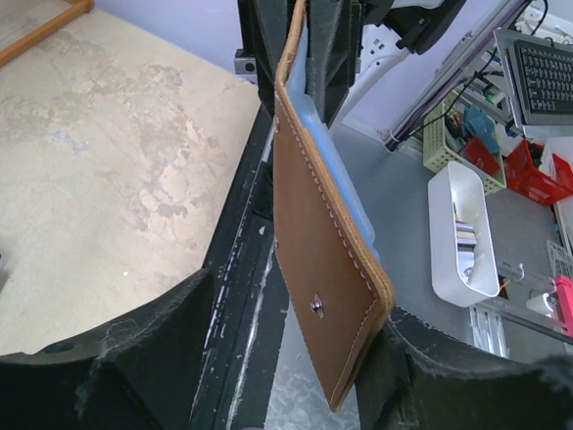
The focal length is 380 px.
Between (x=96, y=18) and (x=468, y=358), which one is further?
(x=96, y=18)

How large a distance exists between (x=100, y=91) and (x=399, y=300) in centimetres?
66.8

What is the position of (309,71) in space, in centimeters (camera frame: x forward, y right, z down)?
(17.8, 1.1, -6.8)

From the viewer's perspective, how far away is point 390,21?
20.39 inches

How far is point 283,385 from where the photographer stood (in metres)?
0.546

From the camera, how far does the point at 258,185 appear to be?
72.1 centimetres

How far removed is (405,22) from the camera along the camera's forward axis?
1.658ft

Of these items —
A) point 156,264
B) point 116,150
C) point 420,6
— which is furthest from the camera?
point 116,150

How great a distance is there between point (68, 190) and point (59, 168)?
0.134ft

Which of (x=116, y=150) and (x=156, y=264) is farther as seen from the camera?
(x=116, y=150)

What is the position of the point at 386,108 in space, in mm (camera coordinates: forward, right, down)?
(914, 243, -259)

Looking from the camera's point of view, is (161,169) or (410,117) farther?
(410,117)

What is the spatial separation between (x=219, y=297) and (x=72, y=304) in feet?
0.636

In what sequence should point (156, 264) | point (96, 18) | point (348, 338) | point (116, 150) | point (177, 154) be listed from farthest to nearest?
point (96, 18), point (177, 154), point (116, 150), point (156, 264), point (348, 338)

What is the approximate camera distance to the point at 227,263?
2.029 ft

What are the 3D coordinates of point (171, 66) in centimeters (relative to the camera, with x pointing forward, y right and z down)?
(80.2, -23.9, -31.1)

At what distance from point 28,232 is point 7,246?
0.029 meters

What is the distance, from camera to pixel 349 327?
0.104 metres

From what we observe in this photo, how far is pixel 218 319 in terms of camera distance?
562 millimetres

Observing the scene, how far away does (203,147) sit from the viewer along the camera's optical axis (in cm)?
72.2

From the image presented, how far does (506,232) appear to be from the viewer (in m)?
2.486

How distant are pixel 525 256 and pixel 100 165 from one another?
2.639 metres

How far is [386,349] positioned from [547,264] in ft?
9.811
